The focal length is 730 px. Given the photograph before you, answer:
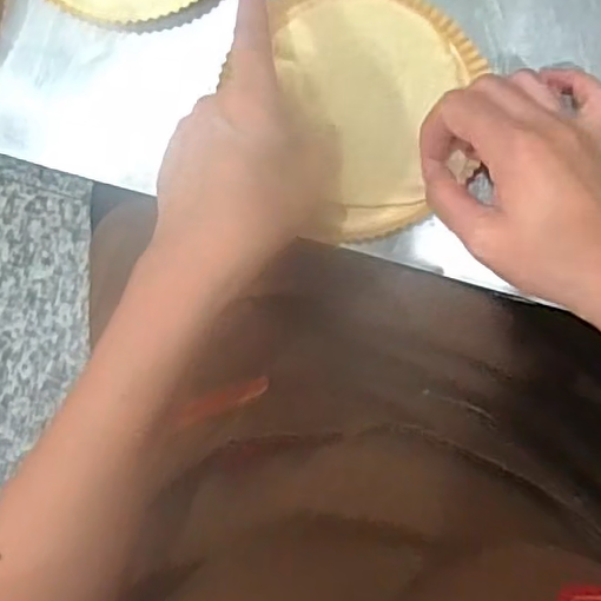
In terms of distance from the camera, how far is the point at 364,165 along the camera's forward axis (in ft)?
1.347

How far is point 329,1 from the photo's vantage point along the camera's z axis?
0.405m

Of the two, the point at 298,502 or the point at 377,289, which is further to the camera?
the point at 377,289

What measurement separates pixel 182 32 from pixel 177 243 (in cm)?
18.7

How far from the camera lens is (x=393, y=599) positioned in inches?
11.03

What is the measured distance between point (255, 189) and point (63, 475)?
0.484 feet

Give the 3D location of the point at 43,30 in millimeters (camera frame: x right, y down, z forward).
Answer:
(-160, -168, 421)

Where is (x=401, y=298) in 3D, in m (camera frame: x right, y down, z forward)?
(0.083, -0.004, 0.624)

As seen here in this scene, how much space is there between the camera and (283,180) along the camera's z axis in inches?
12.60

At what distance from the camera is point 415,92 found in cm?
41.0

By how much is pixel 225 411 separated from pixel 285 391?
0.132 feet

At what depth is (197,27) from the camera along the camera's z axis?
0.430 metres

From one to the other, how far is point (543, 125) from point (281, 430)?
0.210 m

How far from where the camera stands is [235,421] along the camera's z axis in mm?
418

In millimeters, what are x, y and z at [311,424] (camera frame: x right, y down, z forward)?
(5, 67, 417)

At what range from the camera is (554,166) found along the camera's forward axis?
332 mm

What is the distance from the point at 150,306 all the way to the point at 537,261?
0.174 meters

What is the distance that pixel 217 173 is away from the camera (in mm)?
314

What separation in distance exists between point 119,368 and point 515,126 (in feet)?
0.688
